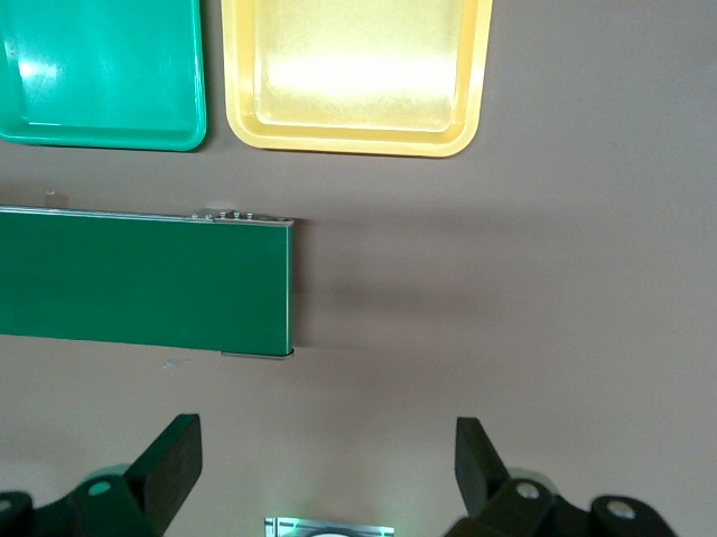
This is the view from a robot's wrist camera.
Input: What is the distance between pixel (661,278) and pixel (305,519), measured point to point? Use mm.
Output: 594
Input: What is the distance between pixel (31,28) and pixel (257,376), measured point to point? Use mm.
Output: 477
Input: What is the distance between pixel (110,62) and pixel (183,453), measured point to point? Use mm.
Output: 498
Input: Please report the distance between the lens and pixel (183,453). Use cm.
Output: 13.5
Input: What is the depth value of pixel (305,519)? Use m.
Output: 0.656
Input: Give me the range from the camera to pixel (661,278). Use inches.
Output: 19.9
